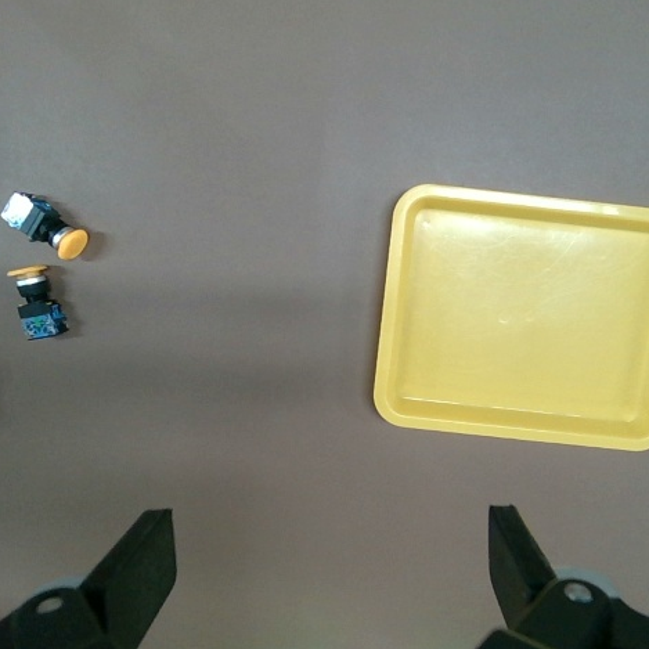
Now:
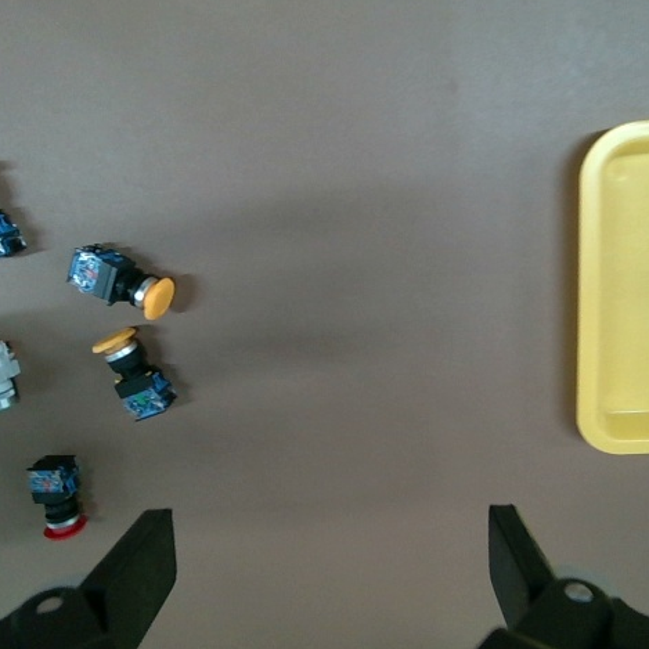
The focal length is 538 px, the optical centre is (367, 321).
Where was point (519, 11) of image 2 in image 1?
[371, 99]
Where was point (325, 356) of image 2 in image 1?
[195, 316]
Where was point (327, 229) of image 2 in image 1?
[215, 218]
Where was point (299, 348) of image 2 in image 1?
[176, 306]
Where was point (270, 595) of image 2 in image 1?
[109, 522]
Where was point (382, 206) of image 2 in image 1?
[258, 210]
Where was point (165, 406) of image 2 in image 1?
[56, 332]
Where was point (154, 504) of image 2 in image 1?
[25, 422]
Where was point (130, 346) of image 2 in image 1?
[39, 278]
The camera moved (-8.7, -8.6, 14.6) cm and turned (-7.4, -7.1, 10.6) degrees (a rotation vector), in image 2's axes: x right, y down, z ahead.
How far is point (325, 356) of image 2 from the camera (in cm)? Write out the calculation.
Match in image 1: (195, 316)
Lens distortion: small
Without the rotation = (195, 316) rotated by (7.4, 7.1, -10.6) degrees = (261, 273)
Parallax in y = 273 - 356 = -83 px
Pixels from centre = 273 - 321 = -48 px
Depth = (focal length * move down - pixels from centre * move ahead) / parallax = (538 * (-8.6) - (-48) * 14.6) / (-83) = (-4626.8 - (-700.8)) / (-83) = -3926 / (-83) = 47.3 cm
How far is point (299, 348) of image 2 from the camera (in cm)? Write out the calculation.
Match in image 1: (176, 306)
Lens distortion: small
Without the rotation = (176, 306) rotated by (7.4, 7.1, -10.6) degrees = (241, 267)
Parallax in y = 267 - 348 = -81 px
Pixels from centre = 267 - 321 = -54 px
Depth = (focal length * move down - pixels from centre * move ahead) / parallax = (538 * (-8.6) - (-54) * 14.6) / (-81) = (-4626.8 - (-788.4)) / (-81) = -3838.4 / (-81) = 47.4 cm
